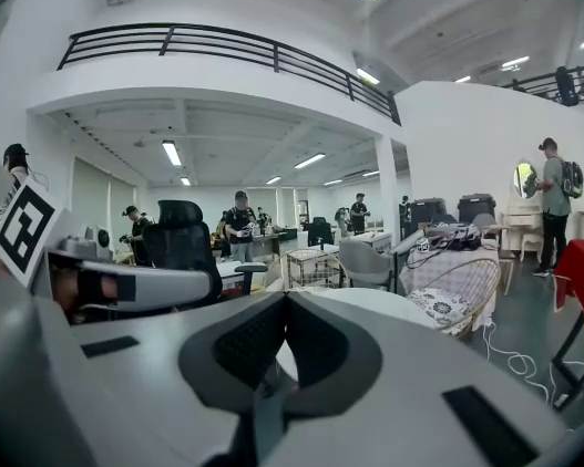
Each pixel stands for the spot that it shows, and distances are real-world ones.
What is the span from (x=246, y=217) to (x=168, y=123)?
203.2 centimetres

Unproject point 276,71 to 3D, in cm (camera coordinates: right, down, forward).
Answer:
(-21.4, -223.9, 170.3)

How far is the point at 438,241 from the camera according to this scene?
1.034 metres

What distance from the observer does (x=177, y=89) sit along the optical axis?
3.668 ft

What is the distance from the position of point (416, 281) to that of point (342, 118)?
2314 mm

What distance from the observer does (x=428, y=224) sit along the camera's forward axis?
7.571 feet

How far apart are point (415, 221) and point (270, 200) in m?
4.644

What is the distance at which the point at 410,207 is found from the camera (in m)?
2.621

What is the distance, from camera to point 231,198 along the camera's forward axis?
585.8 cm

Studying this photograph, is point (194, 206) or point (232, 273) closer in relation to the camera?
point (194, 206)

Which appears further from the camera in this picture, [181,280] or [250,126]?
[250,126]

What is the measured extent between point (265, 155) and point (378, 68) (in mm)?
4359

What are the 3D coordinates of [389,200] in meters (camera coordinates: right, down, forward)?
(1.825, -0.576, 2.843)

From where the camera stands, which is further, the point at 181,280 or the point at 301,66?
the point at 301,66

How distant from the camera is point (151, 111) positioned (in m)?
1.548

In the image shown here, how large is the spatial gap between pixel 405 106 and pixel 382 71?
6.763 ft

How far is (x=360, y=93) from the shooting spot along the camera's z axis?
100.98 inches

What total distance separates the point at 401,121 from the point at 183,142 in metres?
4.783

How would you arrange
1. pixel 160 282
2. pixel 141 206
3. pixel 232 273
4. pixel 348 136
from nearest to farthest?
1. pixel 160 282
2. pixel 232 273
3. pixel 348 136
4. pixel 141 206

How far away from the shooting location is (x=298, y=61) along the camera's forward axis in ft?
6.199

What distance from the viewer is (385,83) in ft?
12.554

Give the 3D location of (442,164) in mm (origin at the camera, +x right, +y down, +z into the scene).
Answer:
(2898, -1234, 2402)

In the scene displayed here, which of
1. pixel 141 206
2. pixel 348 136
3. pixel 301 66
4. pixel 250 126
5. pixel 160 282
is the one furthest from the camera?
pixel 141 206
